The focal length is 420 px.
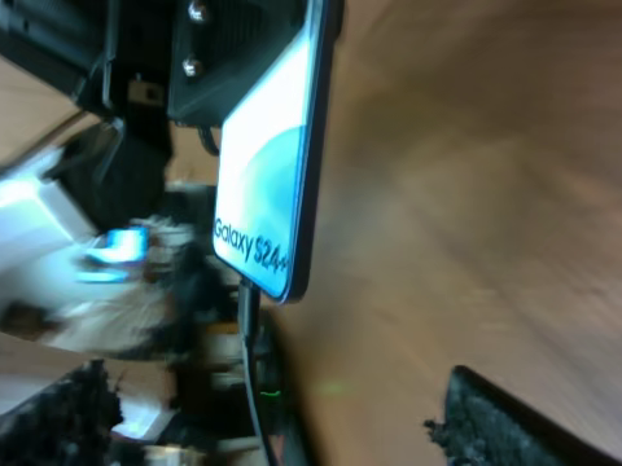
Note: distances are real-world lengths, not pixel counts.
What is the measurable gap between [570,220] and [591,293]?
0.036m

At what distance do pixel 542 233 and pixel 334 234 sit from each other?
0.824ft

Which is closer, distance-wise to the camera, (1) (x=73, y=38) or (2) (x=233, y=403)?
(1) (x=73, y=38)

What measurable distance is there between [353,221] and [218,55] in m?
0.282

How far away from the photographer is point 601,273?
197 mm

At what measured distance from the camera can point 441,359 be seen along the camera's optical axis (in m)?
0.295

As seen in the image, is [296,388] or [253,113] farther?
[296,388]

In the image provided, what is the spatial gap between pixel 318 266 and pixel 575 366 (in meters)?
0.315

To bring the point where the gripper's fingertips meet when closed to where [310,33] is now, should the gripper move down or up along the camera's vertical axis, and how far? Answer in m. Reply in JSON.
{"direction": "up", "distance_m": 0.090}

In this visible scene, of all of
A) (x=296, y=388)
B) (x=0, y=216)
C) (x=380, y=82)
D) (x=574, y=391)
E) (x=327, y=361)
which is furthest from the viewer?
(x=296, y=388)

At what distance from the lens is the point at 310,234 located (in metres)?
0.125

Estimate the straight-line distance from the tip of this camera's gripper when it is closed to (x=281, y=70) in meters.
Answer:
0.092

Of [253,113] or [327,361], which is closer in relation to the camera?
[253,113]

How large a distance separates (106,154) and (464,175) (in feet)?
0.767

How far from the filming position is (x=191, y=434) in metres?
0.433

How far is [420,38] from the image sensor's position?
1.073ft

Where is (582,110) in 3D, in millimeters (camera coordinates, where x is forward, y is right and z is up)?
(208, 130, 59)

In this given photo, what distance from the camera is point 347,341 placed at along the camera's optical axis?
421 mm

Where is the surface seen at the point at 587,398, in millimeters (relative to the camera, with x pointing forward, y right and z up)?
(202, 128, -77)

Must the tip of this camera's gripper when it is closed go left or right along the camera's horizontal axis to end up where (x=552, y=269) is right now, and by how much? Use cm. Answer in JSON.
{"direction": "right", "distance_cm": 12.8}

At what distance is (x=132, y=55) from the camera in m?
0.184

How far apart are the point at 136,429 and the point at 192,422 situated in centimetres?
5.6

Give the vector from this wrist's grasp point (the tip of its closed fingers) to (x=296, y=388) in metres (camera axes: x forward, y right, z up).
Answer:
(0.439, -0.013, -0.164)

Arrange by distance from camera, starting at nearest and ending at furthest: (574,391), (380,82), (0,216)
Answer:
(574,391), (0,216), (380,82)

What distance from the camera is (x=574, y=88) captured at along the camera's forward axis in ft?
0.694

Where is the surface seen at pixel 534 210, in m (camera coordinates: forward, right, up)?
(0.231, 0.119, 0.012)

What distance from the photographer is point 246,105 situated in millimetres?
153
